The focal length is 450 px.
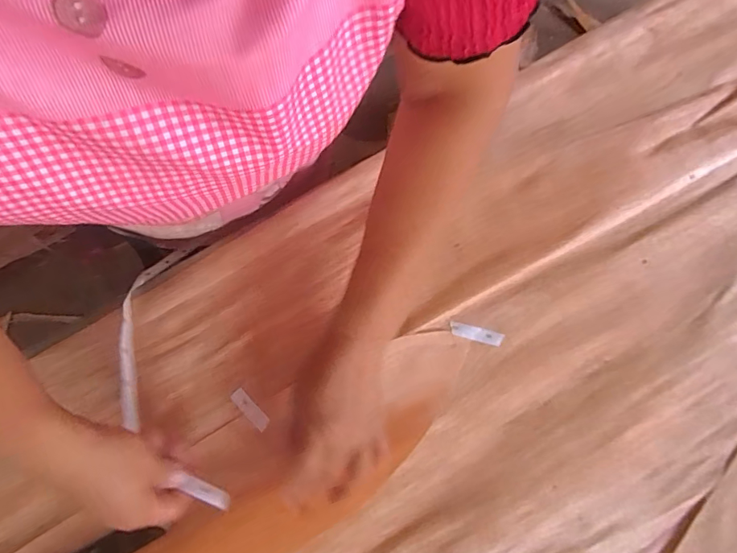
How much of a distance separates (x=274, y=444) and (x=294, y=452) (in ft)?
0.19

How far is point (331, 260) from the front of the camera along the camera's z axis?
1.518 feet

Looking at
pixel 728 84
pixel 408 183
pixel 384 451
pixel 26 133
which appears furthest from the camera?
pixel 728 84

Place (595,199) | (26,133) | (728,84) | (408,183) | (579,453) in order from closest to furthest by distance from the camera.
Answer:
(26,133)
(408,183)
(579,453)
(595,199)
(728,84)

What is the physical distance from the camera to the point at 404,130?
1.091 feet

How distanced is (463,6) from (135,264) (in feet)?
4.32

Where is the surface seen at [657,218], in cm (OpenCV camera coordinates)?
(29.9, -6.2, 50.7)

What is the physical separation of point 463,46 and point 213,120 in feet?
0.49

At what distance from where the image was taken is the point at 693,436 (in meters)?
0.46

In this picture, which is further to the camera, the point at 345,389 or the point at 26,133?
the point at 345,389

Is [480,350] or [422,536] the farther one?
[480,350]

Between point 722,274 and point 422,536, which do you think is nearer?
point 422,536

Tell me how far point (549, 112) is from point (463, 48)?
325 mm

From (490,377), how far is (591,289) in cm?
13.9

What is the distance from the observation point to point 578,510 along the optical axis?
42.5cm

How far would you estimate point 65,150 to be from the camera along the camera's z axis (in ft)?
0.65

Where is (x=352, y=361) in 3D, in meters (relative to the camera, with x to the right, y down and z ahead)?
(-0.015, 0.067, 0.358)

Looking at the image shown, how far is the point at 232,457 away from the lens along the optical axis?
0.40m

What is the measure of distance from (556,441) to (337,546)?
0.716 ft

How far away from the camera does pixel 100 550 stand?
37.6 centimetres

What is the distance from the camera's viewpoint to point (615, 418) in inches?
17.43

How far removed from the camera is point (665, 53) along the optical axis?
22.13 inches

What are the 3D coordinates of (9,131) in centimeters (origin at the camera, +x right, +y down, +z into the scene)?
(-15.8, -6.3, 18.1)
